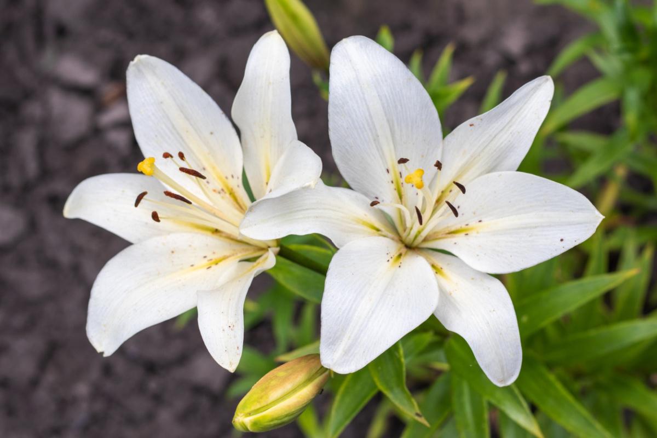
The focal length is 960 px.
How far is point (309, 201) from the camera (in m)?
0.427
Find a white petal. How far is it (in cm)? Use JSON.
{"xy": [513, 222], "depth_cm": 42.5}
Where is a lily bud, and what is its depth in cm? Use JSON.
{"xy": [280, 395], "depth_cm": 41.7}
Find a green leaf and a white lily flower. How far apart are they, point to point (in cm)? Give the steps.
Green leaf: at (564, 299), depth ~ 52.4 cm
White lily flower: at (424, 215), depth ~ 45.4 cm
Gap across the image ~ 9.5 cm
Depth gap = 52.4 - 45.4 = 7.0 cm
Straight-line distance = sqrt(gap across the image**2 + depth gap**2) = sqrt(9.5**2 + 7.0**2) = 11.8 cm
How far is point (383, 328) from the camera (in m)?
0.410
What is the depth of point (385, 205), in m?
0.448
